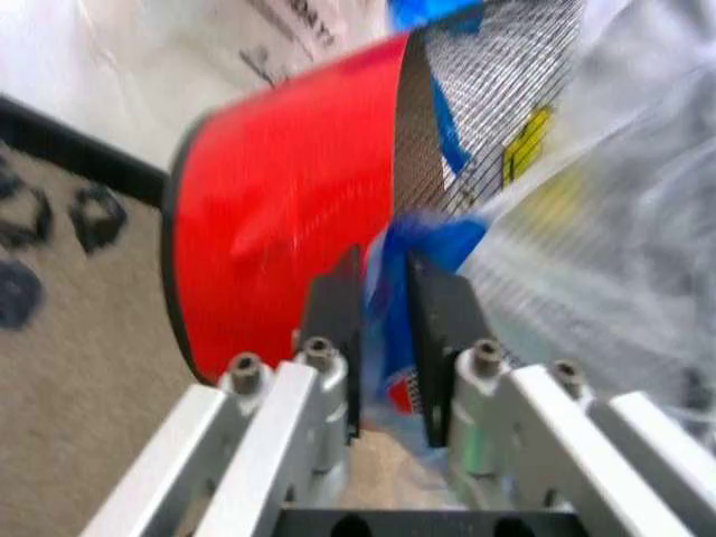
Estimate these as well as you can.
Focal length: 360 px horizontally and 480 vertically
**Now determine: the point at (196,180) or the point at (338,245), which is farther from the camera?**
the point at (196,180)

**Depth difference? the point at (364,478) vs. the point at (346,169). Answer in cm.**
37.7 centimetres

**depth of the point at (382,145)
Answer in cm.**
17.1 centimetres

